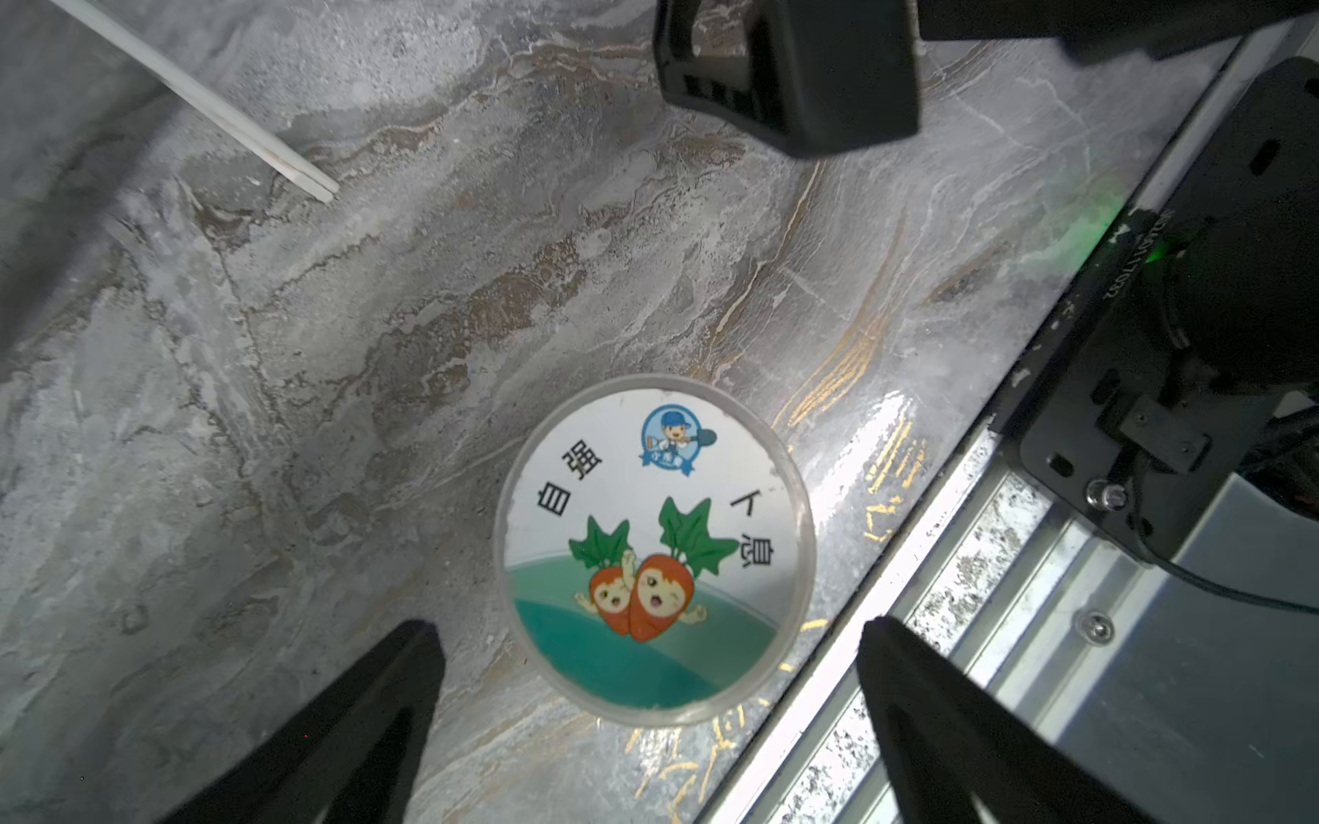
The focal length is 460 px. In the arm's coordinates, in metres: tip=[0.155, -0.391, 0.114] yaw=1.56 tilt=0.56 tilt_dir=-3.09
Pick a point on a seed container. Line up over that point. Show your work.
Seed container: pixel (653, 550)
Where the gripper would land: (653, 610)
Offset right in the picture: about 0.000 m
Offset up in the picture: about 0.014 m
Picture right, in the arm's axes = (cos(yaw), sin(yaw)) = (cos(1.56), sin(1.56)) = (0.011, 1.000)
Picture up, in the arm's axes = (-sin(yaw), cos(yaw)) = (-1.000, 0.011)
Move = offset right * picture right + offset up * picture up = 0.000 * (0.011, 1.000) + 0.014 * (-1.000, 0.011) = (-0.014, 0.000) m
Goal = tip + move = (0.155, -0.391) + (-0.014, 0.000) = (0.141, -0.391) m
Distance to move = sqrt((-0.014)^2 + 0.000^2) = 0.014 m
Lined up before moving (within 0.02 m)? 0.014 < 0.02, so yes
